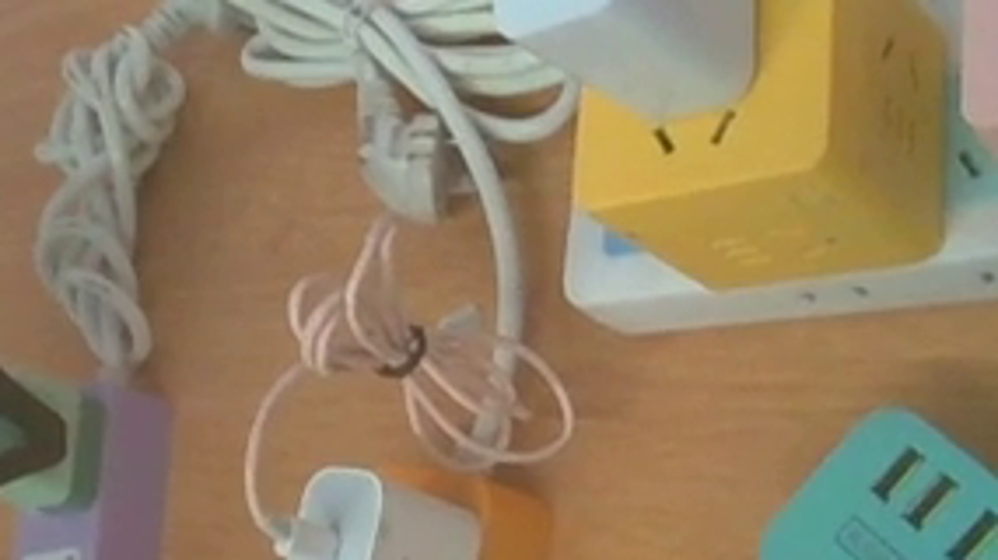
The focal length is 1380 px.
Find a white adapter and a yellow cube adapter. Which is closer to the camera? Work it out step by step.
White adapter: at (383, 558), depth ~ 33.8 cm
Yellow cube adapter: at (810, 180), depth ~ 26.9 cm
Compare the depths: 26.9 < 33.8
Answer: yellow cube adapter
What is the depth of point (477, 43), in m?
0.459
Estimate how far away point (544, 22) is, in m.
0.252
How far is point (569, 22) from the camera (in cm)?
24.9
